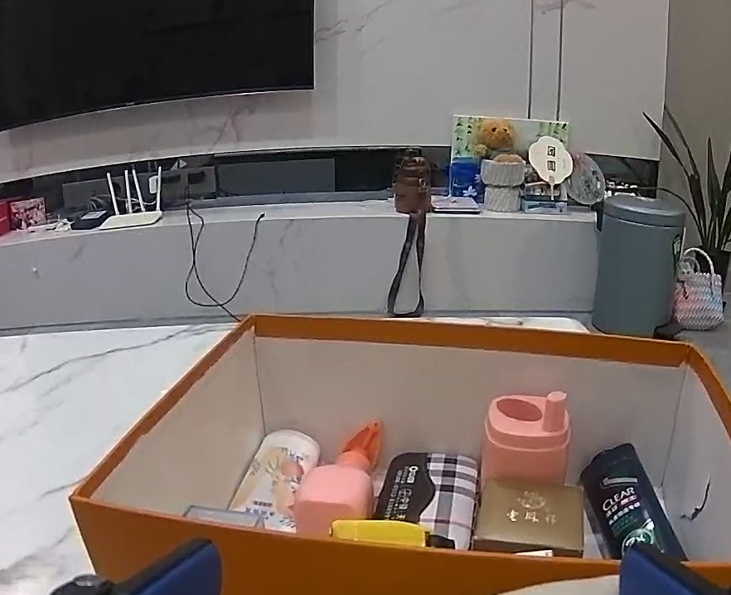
Input: depth from camera for the gold box located at <530, 516>
Roughly is fine.
Output: Around 0.31m.
Input: Tell me: the orange box located at <350, 587> or point <349, 233>, which is nearer the camera?
Output: The orange box located at <350, 587>.
Input: depth check: point <341, 309> vs the checked pouch located at <433, 487>, which is farther
Output: Point <341, 309>.
